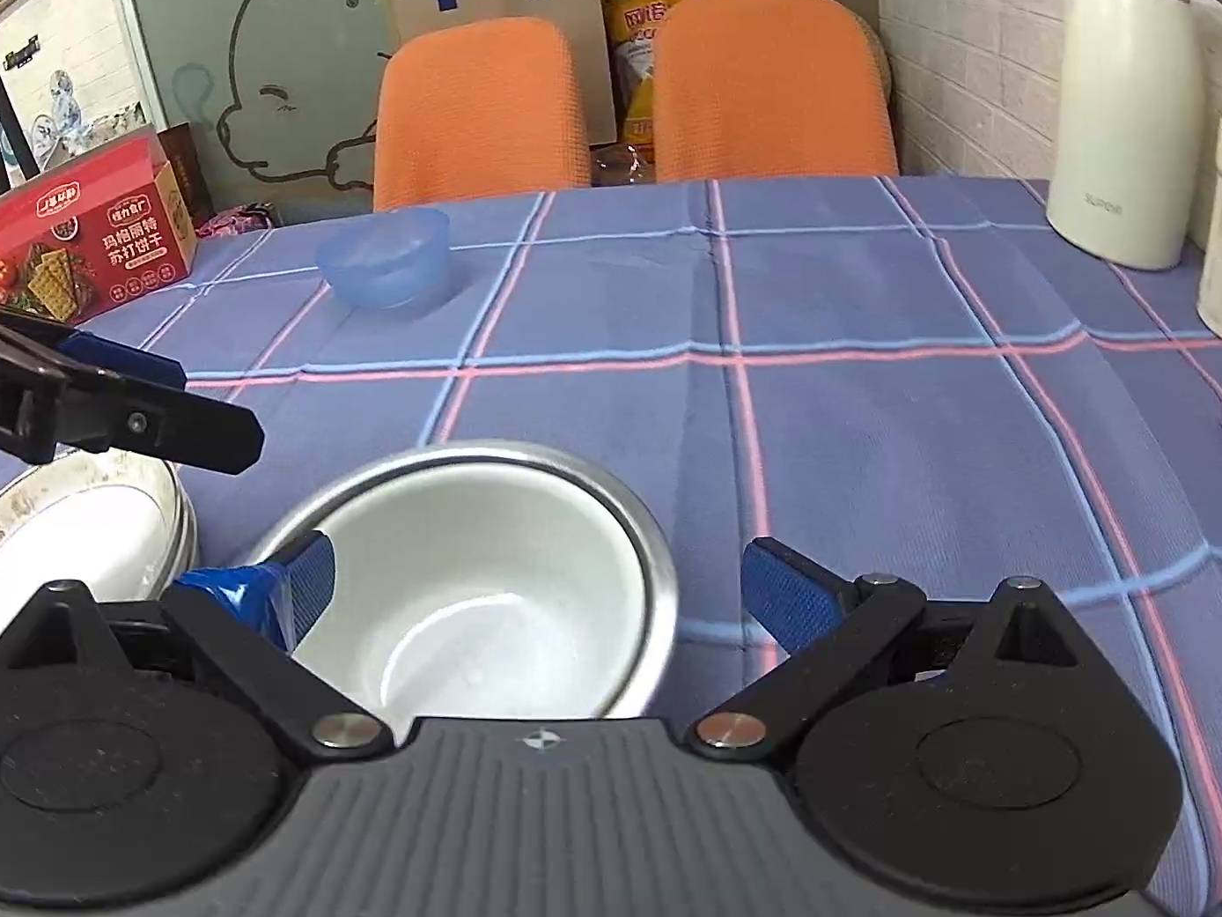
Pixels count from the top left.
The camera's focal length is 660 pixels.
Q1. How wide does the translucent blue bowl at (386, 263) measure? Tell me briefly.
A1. Somewhere near 9.5 centimeters.

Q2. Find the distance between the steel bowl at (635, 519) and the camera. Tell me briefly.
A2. The camera is 19.6 centimeters from the steel bowl at (635, 519).

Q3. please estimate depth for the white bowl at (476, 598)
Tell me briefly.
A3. Maybe 22.9 centimeters.

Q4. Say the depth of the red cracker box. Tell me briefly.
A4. Around 53.9 centimeters.

